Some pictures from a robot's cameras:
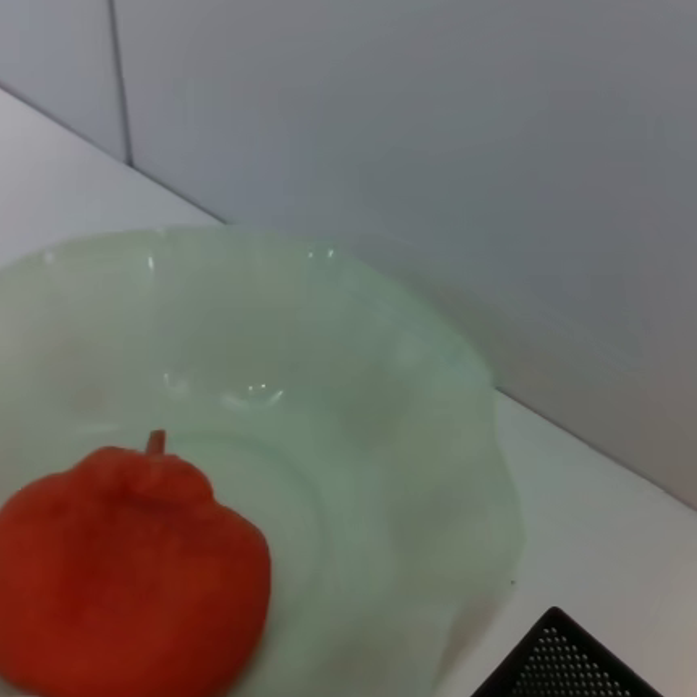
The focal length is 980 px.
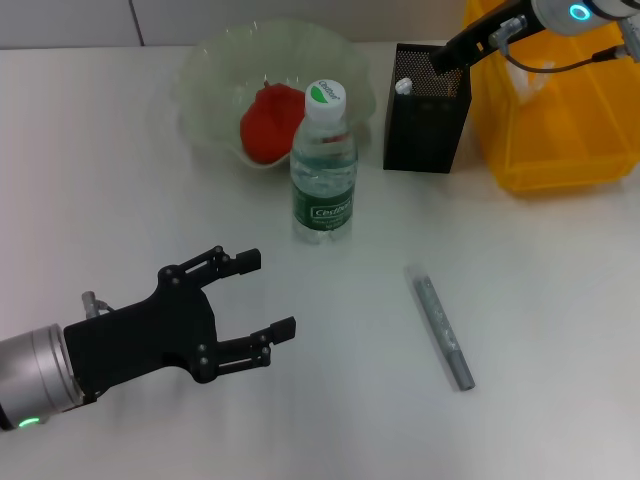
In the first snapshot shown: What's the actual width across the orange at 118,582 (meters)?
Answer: Looks like 0.085 meters.
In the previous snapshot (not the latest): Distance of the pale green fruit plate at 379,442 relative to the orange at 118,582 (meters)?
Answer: My estimate is 0.128 meters.
